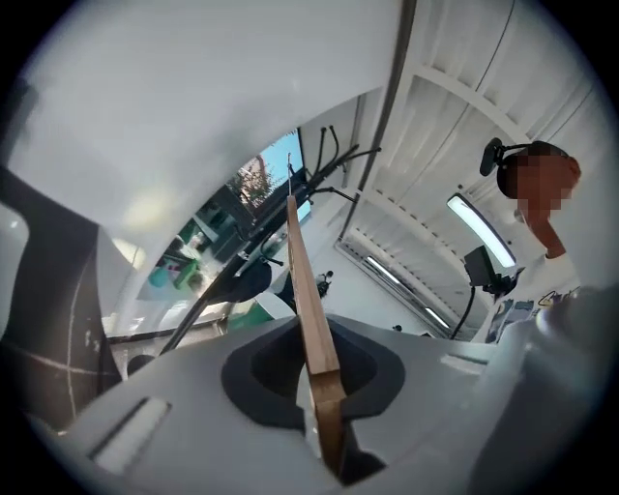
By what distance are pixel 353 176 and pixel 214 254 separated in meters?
2.07

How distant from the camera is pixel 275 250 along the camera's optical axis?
212.1 centimetres

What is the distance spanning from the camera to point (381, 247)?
3.57 meters

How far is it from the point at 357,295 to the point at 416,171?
376.5 centimetres

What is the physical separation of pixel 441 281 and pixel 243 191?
3973 mm

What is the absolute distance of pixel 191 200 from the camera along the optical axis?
1.482 ft

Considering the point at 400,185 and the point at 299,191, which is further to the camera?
the point at 400,185

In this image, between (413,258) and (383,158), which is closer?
(383,158)

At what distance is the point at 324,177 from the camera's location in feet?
1.96

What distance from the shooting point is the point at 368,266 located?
4.39 m

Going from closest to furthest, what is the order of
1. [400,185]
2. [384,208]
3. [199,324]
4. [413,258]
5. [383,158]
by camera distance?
[199,324]
[383,158]
[400,185]
[384,208]
[413,258]

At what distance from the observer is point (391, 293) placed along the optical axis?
4.08 meters

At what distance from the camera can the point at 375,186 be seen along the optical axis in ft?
7.16

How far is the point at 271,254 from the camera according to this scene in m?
2.11

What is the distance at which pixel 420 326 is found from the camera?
3.67m

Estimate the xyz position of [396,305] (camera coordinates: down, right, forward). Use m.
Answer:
(1.856, 2.733, 4.046)

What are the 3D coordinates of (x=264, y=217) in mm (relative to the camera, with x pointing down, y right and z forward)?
(-275, -418, 1316)

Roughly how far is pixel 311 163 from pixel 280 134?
26.57 inches

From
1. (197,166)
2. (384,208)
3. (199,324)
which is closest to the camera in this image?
(197,166)

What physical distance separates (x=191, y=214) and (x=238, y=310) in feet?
3.15

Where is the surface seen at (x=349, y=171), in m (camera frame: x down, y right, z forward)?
(-1.093, 0.586, 1.956)

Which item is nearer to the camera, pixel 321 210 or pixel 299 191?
pixel 299 191

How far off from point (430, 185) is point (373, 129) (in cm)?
98.8
